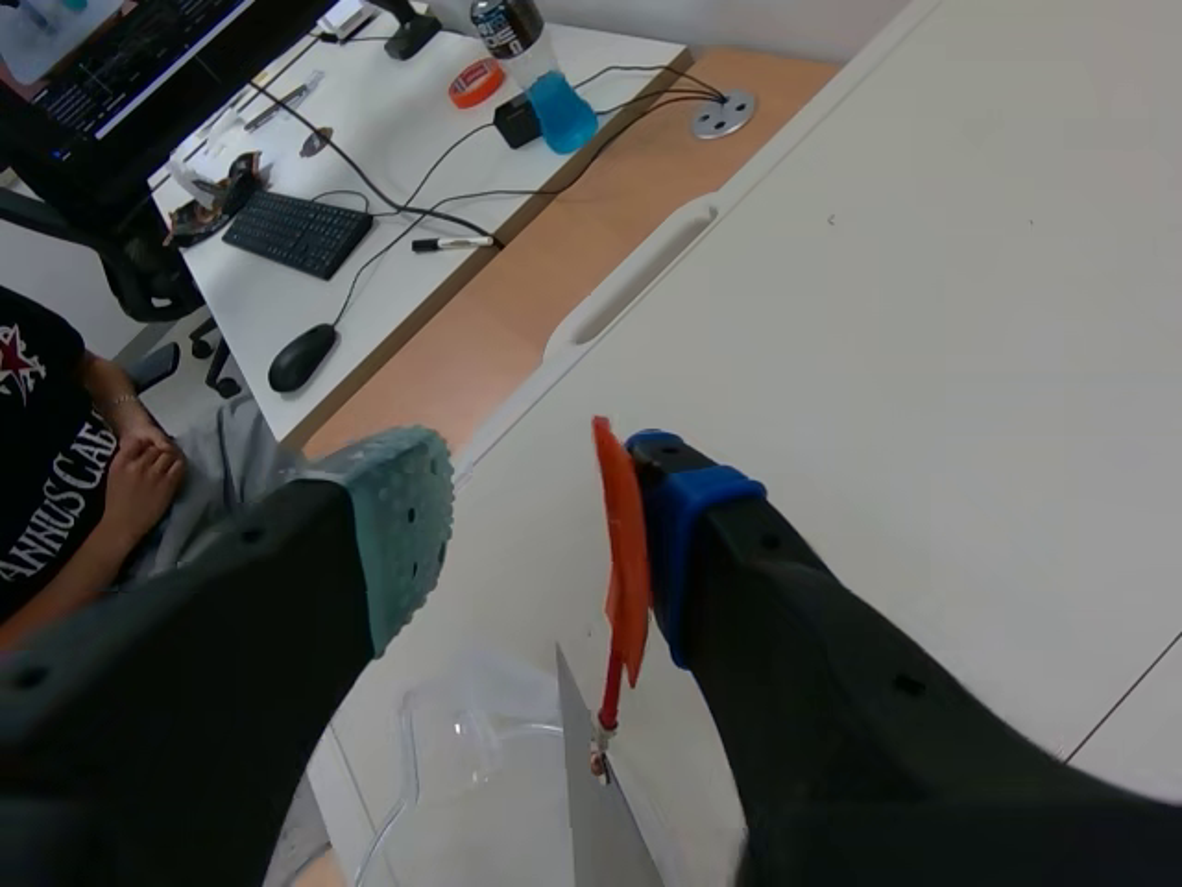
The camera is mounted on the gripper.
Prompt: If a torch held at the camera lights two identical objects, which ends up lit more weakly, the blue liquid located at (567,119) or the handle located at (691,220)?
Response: the blue liquid

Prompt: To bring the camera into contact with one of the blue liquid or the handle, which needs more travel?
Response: the blue liquid

